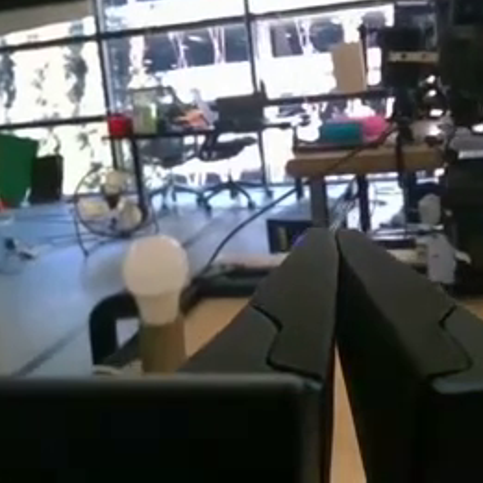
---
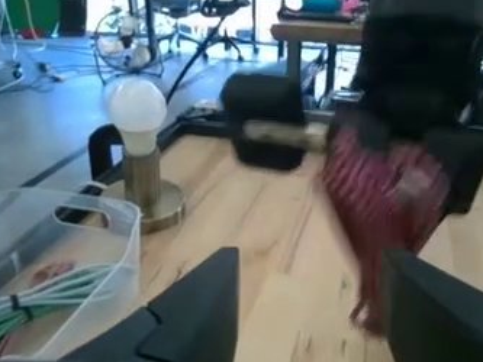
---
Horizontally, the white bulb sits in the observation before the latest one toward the left.
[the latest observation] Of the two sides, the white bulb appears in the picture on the left.
